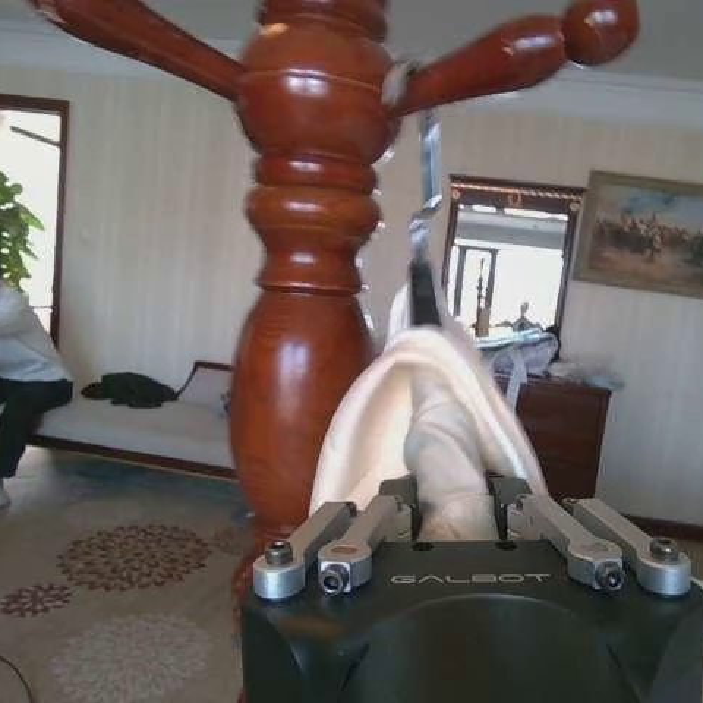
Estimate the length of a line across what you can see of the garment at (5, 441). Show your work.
Physical span ≈ 50.3 cm
Opposite edges: (3, 478), (11, 380)
Span in pixels = √((11 − 3)² + (478 − 380)²) = 98 px
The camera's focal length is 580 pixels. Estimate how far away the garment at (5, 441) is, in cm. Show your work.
Depth = focal length × physical span ÷ span in pixels = 580 × 50.3 ÷ 98 = 297.7 cm
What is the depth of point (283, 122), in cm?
30.6
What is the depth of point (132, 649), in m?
1.854
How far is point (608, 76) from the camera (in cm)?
310.6
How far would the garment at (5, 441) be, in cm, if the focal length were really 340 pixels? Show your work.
Depth = focal length × physical span ÷ span in pixels = 340 × 50.3 ÷ 98 = 174.5 cm
